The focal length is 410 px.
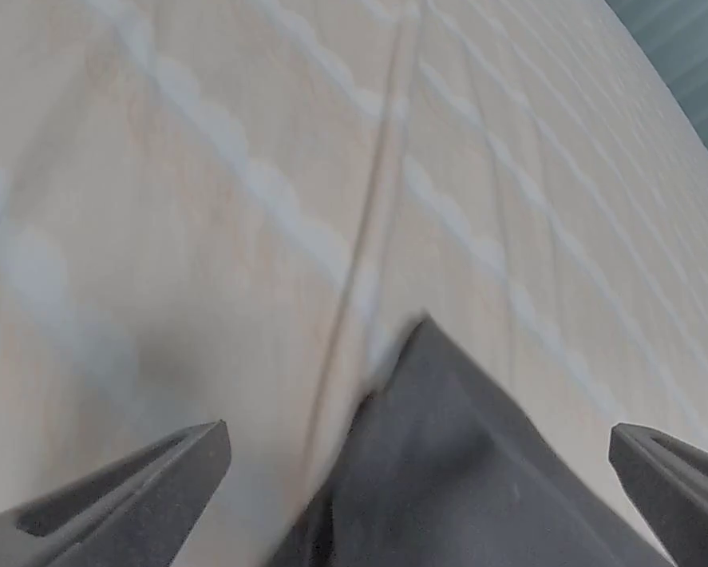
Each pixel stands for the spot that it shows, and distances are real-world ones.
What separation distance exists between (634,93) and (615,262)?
47.0cm

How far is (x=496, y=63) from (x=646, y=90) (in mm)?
586

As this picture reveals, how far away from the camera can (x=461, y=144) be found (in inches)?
8.56

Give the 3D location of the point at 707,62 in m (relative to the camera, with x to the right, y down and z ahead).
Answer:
(1.151, -0.708, 0.932)

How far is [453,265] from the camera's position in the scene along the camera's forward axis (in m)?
0.183

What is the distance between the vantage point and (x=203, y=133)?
0.459 feet

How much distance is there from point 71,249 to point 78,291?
1.2 cm

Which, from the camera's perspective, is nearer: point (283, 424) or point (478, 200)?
point (283, 424)

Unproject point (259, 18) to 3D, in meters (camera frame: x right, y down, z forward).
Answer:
(-0.048, -0.123, 0.172)

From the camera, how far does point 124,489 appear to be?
2.61 inches

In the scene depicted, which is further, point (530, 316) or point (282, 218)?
point (530, 316)

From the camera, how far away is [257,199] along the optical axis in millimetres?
143

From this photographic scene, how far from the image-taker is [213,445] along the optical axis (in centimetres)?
9.6

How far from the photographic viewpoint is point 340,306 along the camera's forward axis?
0.481 ft

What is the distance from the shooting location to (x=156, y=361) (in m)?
0.111

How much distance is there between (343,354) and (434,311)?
4.8 centimetres

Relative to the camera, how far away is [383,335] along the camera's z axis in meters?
0.153

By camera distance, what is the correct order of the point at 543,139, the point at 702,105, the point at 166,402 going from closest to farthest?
the point at 166,402
the point at 543,139
the point at 702,105

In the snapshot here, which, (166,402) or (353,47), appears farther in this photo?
(353,47)

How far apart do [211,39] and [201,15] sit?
0.050 feet

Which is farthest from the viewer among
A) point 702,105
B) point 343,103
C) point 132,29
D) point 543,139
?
point 702,105

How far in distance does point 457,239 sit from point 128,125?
0.145 metres

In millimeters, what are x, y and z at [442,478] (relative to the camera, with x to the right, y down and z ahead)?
(29, 68, 135)
